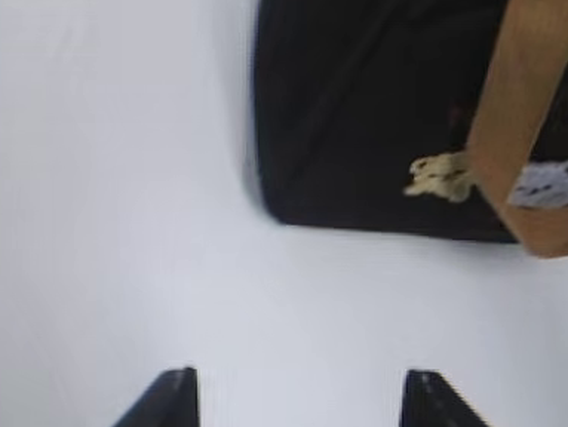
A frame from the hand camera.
Where in the image can you see a black bag? [390, 71]
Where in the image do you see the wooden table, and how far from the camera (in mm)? I'd need a view that shows the wooden table, and this one doesn't.
Estimate the camera's range to point [307, 190]. About 321 mm from the camera.
How far from the camera would you say point [414, 392] is? Around 109 mm.
